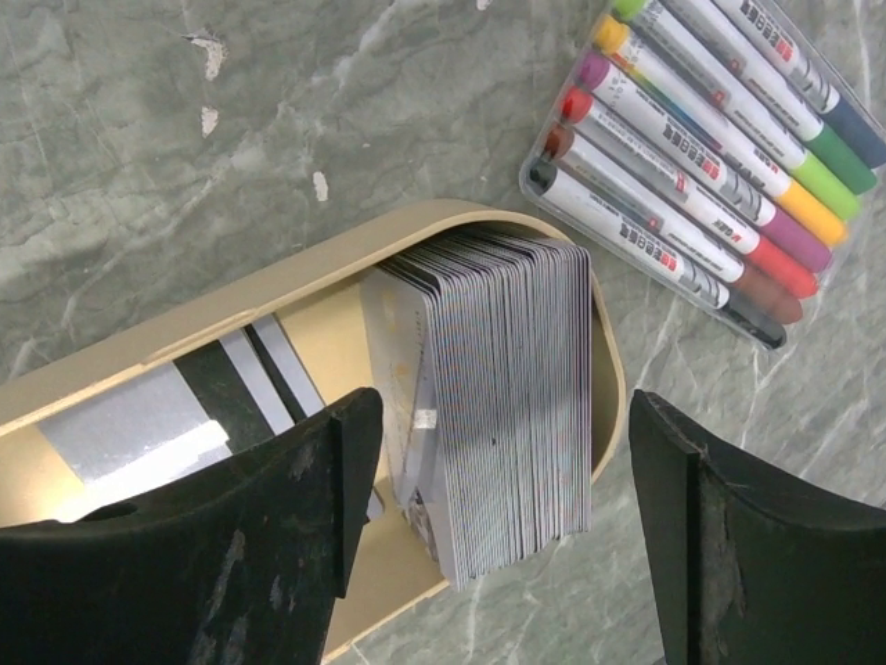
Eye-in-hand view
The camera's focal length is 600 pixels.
Input: Does the tan oval tray near (206, 322) come before or after the image centre in a right-to-left scan?
A. after
B. before
Output: A
Input: Should a rope on the tan oval tray near (206, 322) be pulled leftwards to centre it in the frame?
A. yes
B. no
Output: B
